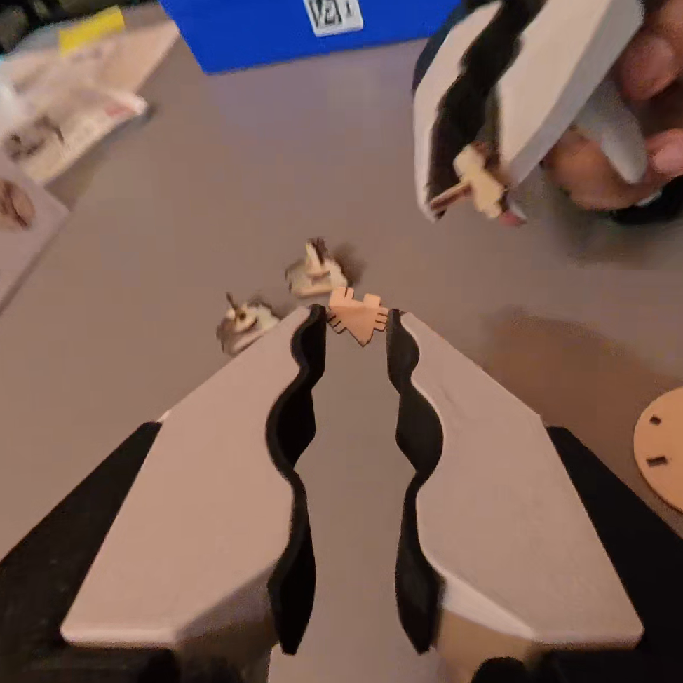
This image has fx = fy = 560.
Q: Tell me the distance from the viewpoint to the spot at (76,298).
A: 35.6 centimeters.
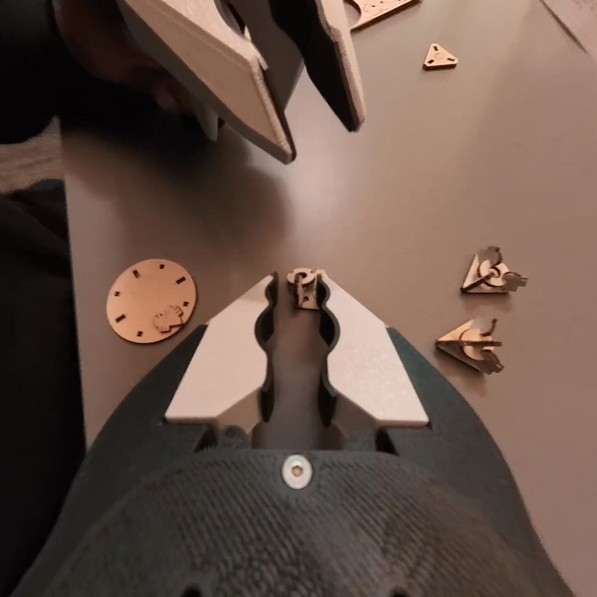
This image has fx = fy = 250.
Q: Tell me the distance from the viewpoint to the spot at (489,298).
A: 15.7 centimeters.
